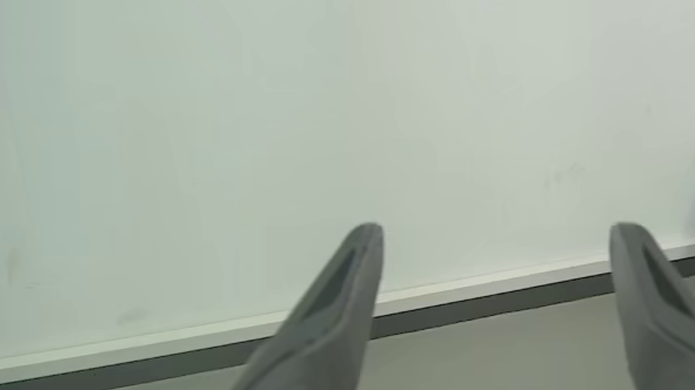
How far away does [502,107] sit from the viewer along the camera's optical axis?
1.885ft

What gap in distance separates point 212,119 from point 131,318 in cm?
25.5

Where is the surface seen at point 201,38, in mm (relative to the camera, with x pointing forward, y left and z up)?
(528, 118, 132)

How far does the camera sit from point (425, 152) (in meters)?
0.59

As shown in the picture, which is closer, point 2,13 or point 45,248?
point 2,13

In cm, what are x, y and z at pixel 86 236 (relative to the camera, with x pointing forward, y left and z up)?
(61.7, 24.4, -4.2)

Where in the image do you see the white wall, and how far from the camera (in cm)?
(209, 9), 51.7 cm

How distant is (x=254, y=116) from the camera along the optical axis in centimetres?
56.5

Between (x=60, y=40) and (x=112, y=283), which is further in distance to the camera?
(x=112, y=283)

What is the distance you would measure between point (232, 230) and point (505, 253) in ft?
1.01

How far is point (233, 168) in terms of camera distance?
0.59m

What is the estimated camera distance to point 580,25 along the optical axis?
535 mm

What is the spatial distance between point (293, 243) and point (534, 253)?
286mm

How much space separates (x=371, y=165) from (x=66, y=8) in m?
0.28

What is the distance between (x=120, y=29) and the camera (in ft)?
1.71

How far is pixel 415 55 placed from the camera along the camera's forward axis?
0.54 metres

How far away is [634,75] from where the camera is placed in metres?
0.56
